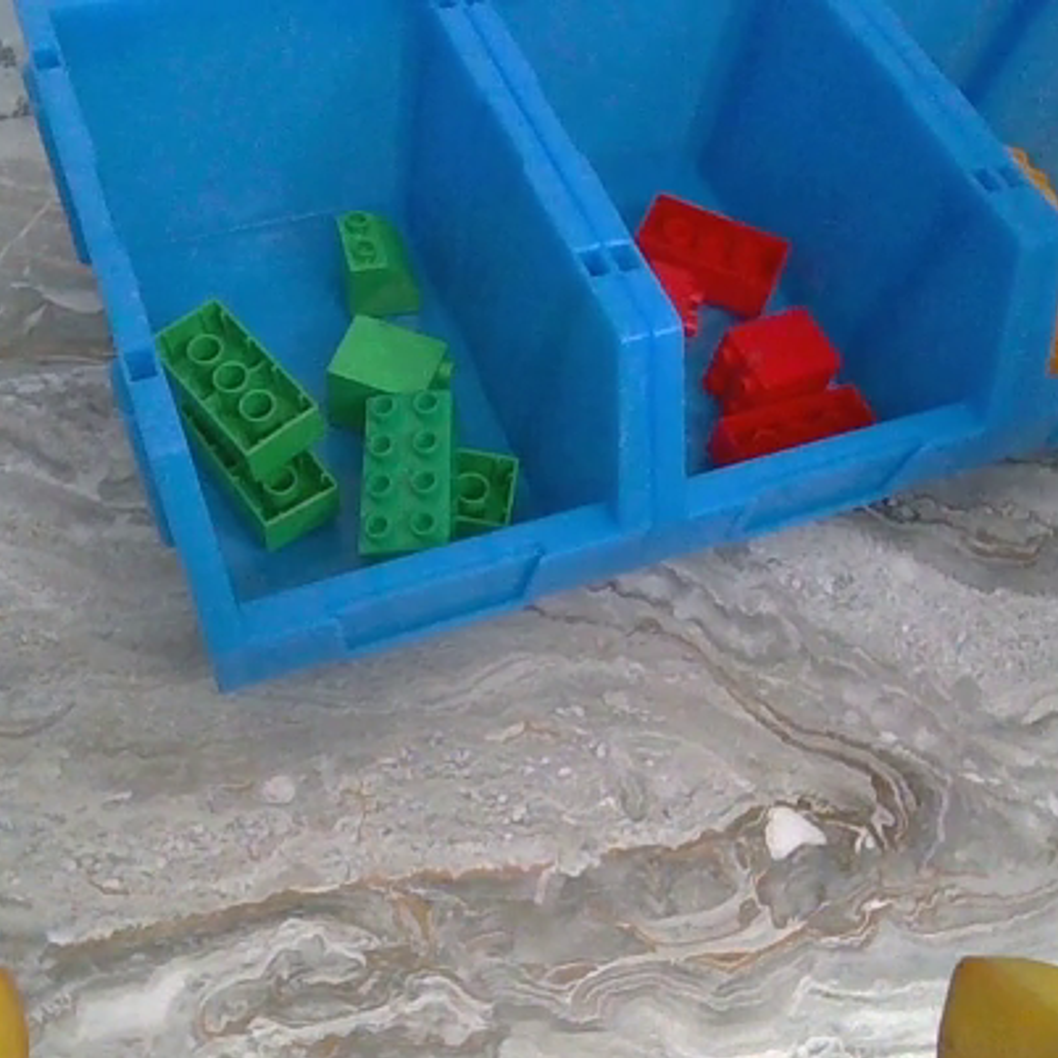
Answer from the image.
If a scanner swept across the photo starting from its right edge, which would it reach first, the green brick at (248, 406) or the red lego at (732, 261)?
Answer: the red lego
Is the left half of the image free of the green brick at (248, 406)?
Answer: no
To hold on to the red lego at (732, 261) with a single half-width crop, which side should I cut away, left or right?
Answer: left
